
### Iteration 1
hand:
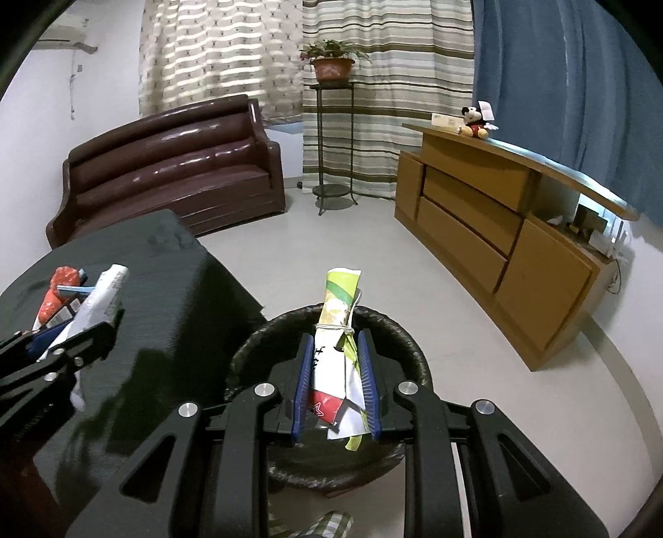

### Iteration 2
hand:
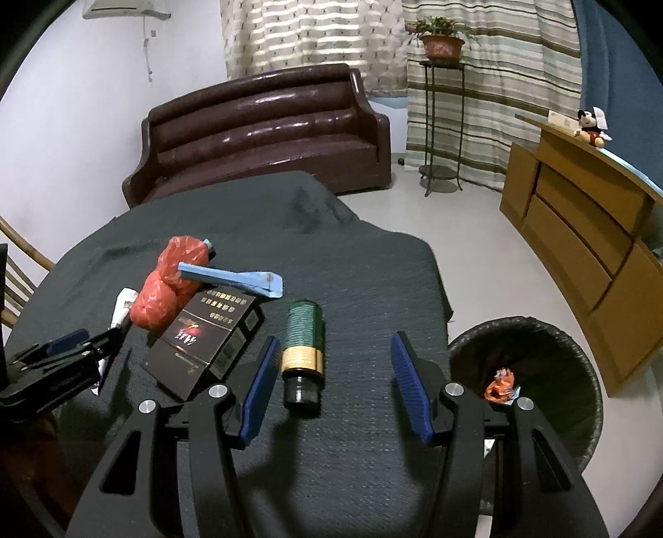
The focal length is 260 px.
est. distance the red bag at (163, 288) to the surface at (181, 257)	1.3 inches.
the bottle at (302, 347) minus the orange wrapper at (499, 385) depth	-5.9 inches.
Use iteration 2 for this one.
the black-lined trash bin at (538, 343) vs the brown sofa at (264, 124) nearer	The black-lined trash bin.
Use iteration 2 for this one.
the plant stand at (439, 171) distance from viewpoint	61.8 inches.
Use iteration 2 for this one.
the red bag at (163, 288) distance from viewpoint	6.4 inches.
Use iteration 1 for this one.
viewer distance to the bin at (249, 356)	11.9 inches.
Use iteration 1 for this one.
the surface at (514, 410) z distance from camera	23.5 inches.
